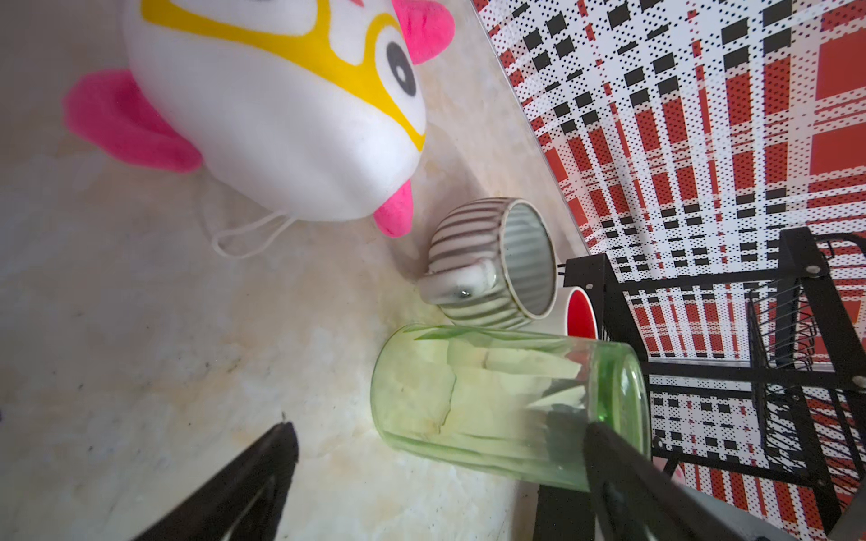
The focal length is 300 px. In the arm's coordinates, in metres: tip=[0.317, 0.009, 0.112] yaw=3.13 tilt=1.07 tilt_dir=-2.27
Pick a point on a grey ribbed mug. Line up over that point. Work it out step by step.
Grey ribbed mug: at (488, 280)
Where the gripper would land: (294, 408)
Offset right in the picture: about 0.079 m
Offset up in the picture: about 0.066 m
Picture right, in the arm's axes = (cos(yaw), sin(yaw)) = (cos(3.13), sin(3.13)) = (-1.000, 0.012)
Picture up, in the arm's axes = (-sin(yaw), cos(yaw)) = (-0.012, -1.000)
Move = offset right * picture right + offset up * picture up = 0.079 * (-1.000, 0.012) + 0.066 * (-0.012, -1.000) = (-0.080, -0.065) m
New position = tip + move = (0.317, 0.009) + (-0.080, -0.065) = (0.237, -0.056) m
Length of the move = sqrt((-0.080)^2 + (-0.065)^2) = 0.103 m
Lined up to begin with (within 0.02 m)? 0.103 >= 0.02, so no
